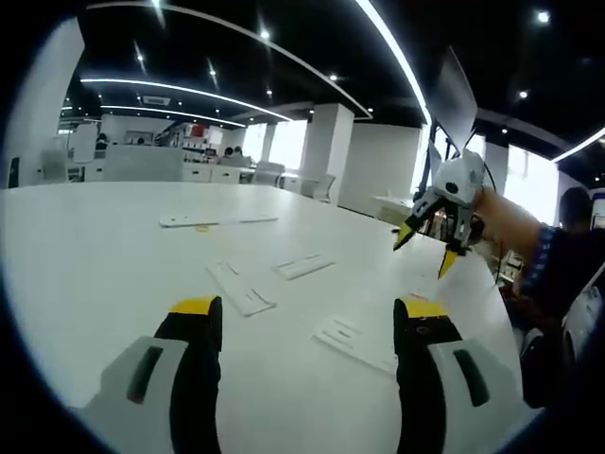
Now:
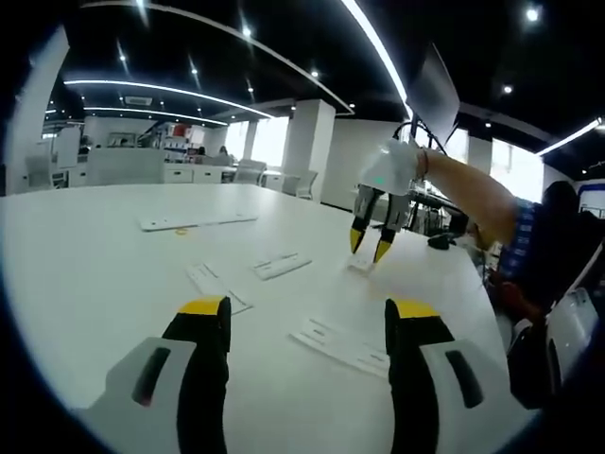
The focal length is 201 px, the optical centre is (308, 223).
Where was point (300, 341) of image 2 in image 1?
[324, 342]
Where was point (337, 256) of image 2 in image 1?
[360, 259]
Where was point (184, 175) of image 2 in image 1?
[202, 175]
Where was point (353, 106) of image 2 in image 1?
[371, 110]
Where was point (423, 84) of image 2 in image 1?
[442, 90]
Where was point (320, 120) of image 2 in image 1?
[339, 124]
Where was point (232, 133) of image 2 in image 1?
[250, 135]
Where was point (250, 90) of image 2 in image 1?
[269, 92]
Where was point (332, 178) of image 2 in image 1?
[350, 182]
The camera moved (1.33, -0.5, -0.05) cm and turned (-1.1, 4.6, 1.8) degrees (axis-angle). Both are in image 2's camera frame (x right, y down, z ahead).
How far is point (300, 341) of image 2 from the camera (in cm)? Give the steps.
Match in image 1: (324, 342)
Lens distortion: too large to triangulate
Estimated depth: about 16.9 cm
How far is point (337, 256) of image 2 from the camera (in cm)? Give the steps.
Match in image 1: (360, 259)
Lens distortion: small
Without the rotation = (360, 259) rotated by (1.1, -4.6, -1.8) degrees = (344, 253)
Disparity in x = 344 - 337 = 7 px, too small to triangulate
Estimated depth: about 42.2 cm
